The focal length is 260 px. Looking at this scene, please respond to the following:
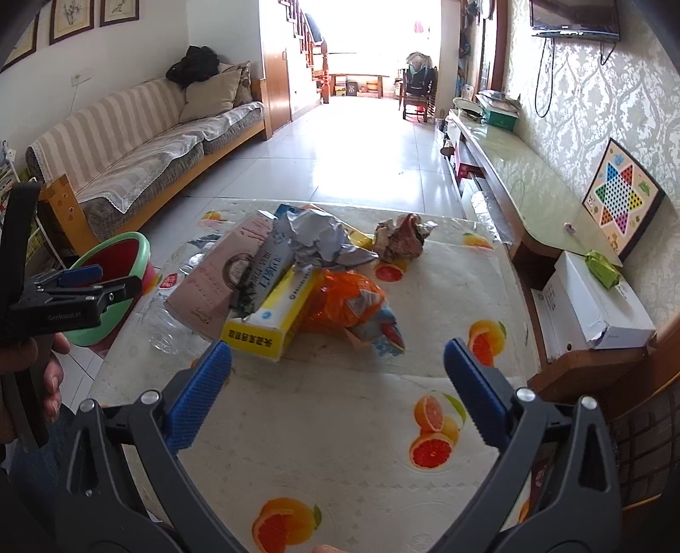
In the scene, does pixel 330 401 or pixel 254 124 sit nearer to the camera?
pixel 330 401

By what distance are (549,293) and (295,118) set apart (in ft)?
9.651

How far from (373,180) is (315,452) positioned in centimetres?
147.0

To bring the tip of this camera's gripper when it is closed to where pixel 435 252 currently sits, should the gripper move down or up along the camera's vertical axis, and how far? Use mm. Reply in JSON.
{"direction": "up", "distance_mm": 57}

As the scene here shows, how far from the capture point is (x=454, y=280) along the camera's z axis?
0.333m

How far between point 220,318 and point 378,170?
1540 mm

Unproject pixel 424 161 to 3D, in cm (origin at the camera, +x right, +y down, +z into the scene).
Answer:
(63.0, -77.0, 172.6)

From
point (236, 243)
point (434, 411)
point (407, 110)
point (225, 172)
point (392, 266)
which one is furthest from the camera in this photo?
point (407, 110)

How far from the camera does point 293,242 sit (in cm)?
25.6

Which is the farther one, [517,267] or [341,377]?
[517,267]

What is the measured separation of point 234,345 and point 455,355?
0.638 ft

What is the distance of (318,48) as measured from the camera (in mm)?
2752

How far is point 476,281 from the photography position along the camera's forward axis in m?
0.329

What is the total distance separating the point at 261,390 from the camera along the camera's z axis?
0.234m

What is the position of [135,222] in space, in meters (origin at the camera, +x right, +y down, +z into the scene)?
(-0.956, -0.208, 0.949)

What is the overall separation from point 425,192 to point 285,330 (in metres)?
1.382

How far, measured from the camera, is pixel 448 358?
0.102m

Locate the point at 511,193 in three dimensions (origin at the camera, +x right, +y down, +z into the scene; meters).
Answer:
(0.503, -0.211, 0.616)

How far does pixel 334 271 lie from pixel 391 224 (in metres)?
0.143

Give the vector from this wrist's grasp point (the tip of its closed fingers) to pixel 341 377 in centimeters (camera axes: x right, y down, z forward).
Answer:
(0.2, 7.5, 11.7)

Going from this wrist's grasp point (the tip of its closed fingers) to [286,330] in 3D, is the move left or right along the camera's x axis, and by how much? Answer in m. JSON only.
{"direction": "left", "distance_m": 0.045}

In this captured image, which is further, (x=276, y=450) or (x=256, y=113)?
(x=256, y=113)

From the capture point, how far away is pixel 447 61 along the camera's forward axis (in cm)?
201.0

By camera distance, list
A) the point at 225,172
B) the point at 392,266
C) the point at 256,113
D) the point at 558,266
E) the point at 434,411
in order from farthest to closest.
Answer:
the point at 256,113, the point at 225,172, the point at 558,266, the point at 392,266, the point at 434,411

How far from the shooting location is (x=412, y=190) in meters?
1.402

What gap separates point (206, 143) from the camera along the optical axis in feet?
4.280

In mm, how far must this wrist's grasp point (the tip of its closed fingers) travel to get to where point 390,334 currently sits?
123
